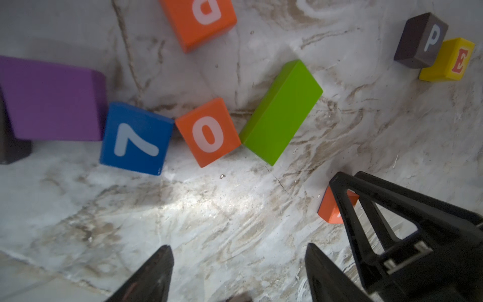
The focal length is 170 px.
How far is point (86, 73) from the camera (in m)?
0.072
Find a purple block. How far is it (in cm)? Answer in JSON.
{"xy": [52, 99], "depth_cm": 7.1}
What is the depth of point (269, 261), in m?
0.172
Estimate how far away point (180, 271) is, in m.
0.139
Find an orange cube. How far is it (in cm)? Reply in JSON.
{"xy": [198, 20], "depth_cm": 8.0}
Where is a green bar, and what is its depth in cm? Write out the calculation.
Location: (281, 113)
Edge pixels: (254, 152), (308, 71)
Size in the image = sqrt((308 - 254)^2 + (152 - 71)^2) = 97 px
Physical size ≈ 6.0 cm
Distance from the camera = focal length * physical size / size in the image = 170 * 6.0 / 97 = 10.5 cm
